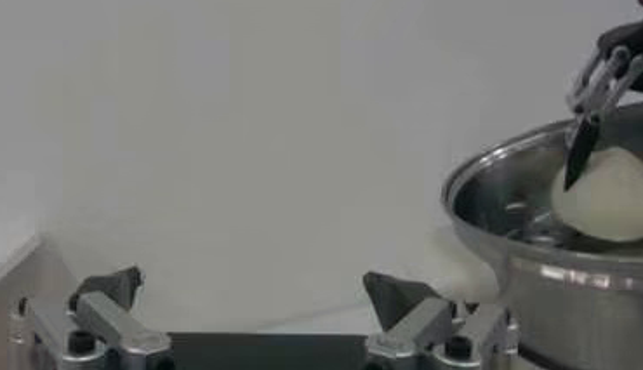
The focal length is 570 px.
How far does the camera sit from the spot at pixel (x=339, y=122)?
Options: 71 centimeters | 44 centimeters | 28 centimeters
71 centimeters
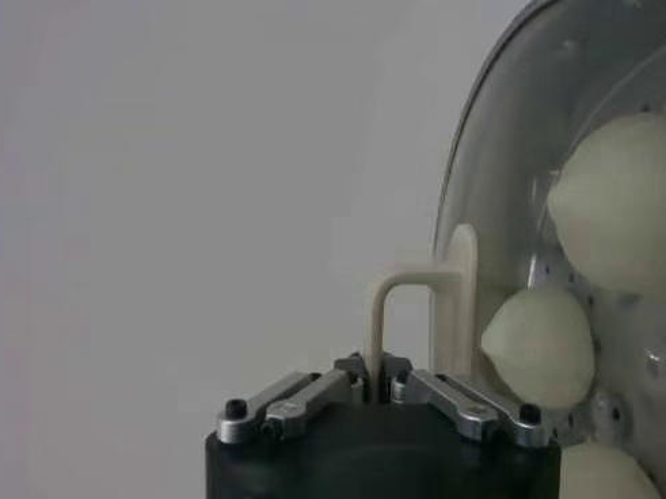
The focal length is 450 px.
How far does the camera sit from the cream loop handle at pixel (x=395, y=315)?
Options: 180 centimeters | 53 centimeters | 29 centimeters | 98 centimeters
53 centimeters
